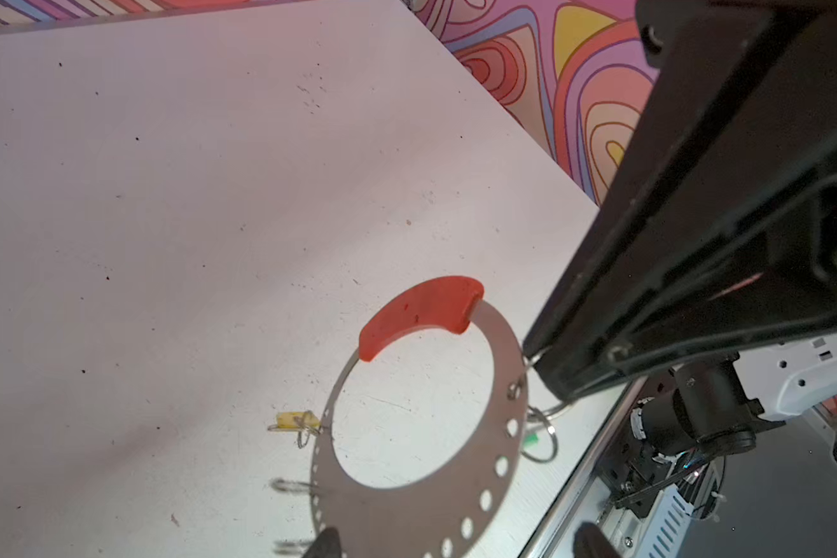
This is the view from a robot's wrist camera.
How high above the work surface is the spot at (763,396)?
0.173 metres
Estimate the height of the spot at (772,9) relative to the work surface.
0.375 metres
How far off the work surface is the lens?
0.392 metres
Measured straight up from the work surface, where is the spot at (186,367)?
0.000 metres
